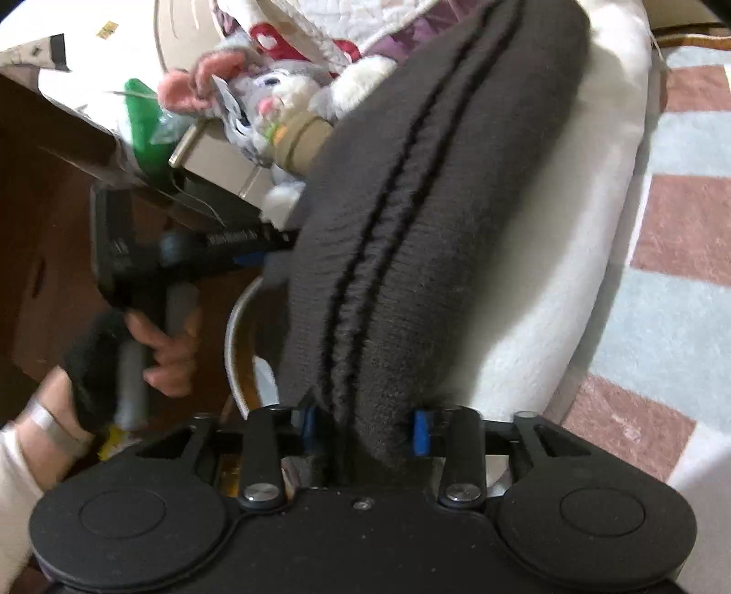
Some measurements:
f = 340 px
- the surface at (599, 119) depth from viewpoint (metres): 0.132
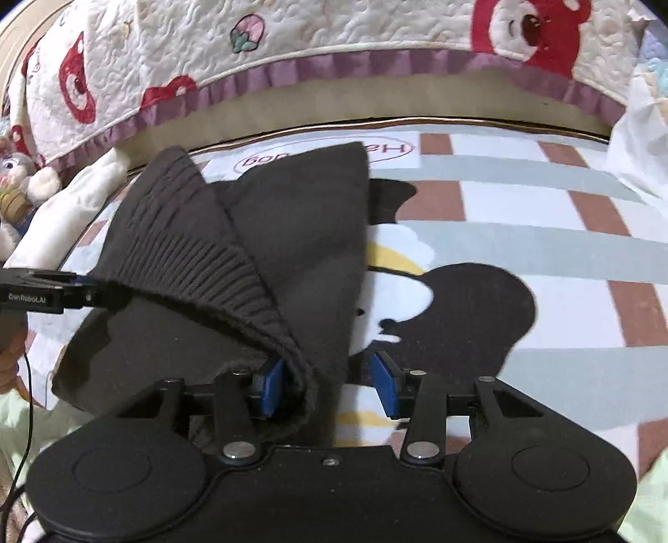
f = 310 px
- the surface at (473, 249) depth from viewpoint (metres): 0.237
